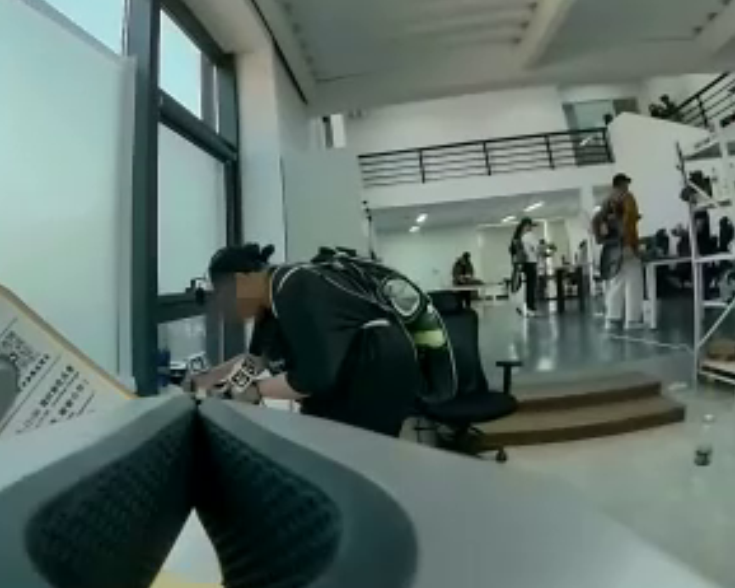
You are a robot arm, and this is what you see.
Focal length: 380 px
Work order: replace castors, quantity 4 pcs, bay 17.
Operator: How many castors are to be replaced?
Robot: The work order lists 4 pcs.
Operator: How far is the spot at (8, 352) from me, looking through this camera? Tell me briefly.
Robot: Approximately 11cm.
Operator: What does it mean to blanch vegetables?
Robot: Boil briefly, then chill in ice water
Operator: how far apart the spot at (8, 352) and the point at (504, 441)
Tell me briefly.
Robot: 277cm or so.
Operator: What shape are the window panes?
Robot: Rectangular
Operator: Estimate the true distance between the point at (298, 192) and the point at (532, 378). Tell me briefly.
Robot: Just about 232cm.
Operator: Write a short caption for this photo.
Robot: A person in dark clothes leans over a work surface beside tall windows in a bright, open room.
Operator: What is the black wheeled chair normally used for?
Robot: Sitting at a desk
